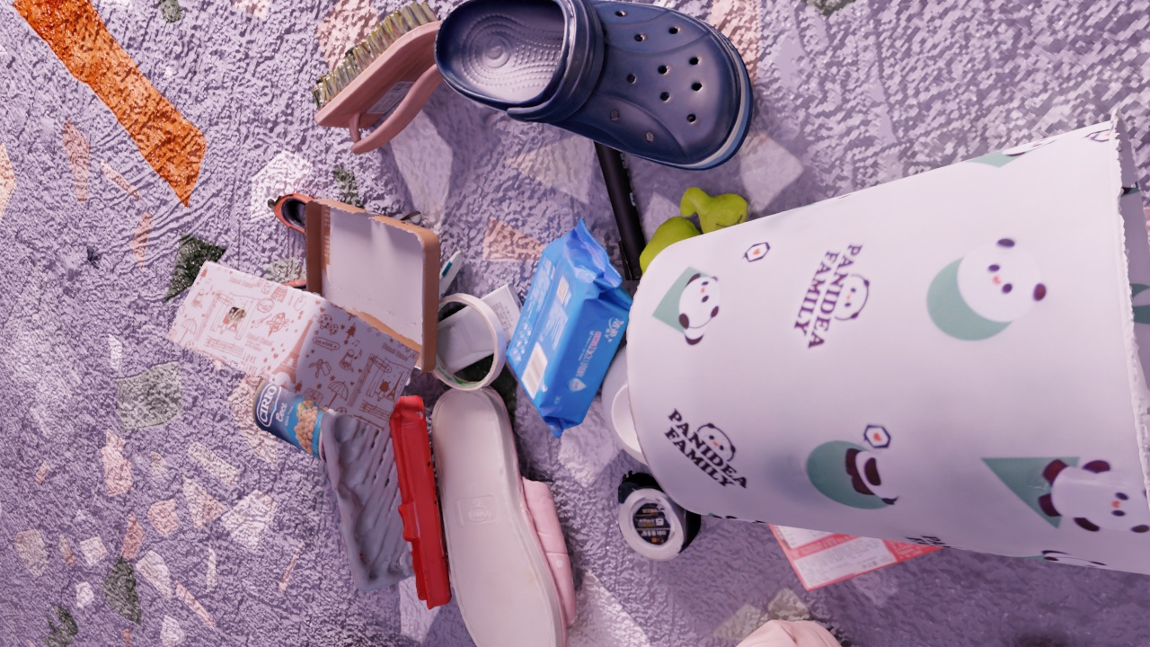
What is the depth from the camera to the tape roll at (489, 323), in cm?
72.4
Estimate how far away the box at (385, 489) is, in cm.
78.2
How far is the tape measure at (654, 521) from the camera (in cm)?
68.0
